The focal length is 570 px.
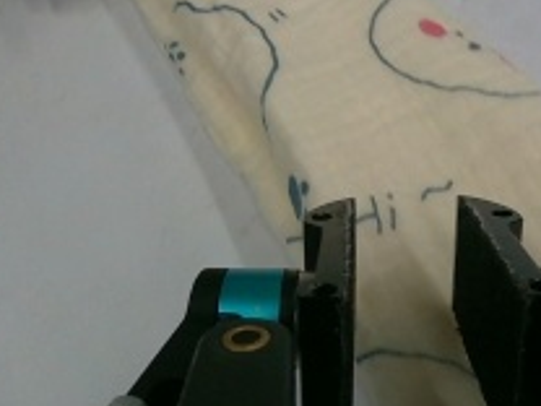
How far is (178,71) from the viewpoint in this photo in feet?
0.650

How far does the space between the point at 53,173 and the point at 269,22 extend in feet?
0.282

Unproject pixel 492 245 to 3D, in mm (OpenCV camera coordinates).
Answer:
(33, 6, 80)

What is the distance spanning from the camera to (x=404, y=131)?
0.434 ft

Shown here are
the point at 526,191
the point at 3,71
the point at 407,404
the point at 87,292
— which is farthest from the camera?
the point at 3,71

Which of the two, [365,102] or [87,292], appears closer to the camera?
[365,102]

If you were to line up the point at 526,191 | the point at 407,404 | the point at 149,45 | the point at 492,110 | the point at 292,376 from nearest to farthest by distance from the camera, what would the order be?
the point at 292,376 → the point at 407,404 → the point at 526,191 → the point at 492,110 → the point at 149,45

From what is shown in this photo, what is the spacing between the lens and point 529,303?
0.220 feet

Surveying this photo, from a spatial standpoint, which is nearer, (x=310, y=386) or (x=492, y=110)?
(x=310, y=386)

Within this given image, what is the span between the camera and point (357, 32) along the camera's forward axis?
16.2 centimetres

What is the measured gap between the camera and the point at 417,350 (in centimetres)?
9.5

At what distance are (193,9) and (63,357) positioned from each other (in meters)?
0.114

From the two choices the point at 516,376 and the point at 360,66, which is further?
the point at 360,66

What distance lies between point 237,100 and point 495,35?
0.079 m

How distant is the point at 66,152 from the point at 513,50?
0.146 meters

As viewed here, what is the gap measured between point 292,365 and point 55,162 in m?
0.157

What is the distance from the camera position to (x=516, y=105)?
5.57 inches

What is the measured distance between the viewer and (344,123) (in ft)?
0.449

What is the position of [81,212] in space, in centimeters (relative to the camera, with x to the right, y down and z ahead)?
(-5.7, 0.3, 18.2)

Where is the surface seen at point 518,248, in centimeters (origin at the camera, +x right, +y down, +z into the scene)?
(3.6, 0.7, 7.8)

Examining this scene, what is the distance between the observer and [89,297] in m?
0.163

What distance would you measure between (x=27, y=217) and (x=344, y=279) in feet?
0.475

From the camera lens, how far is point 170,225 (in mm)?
167
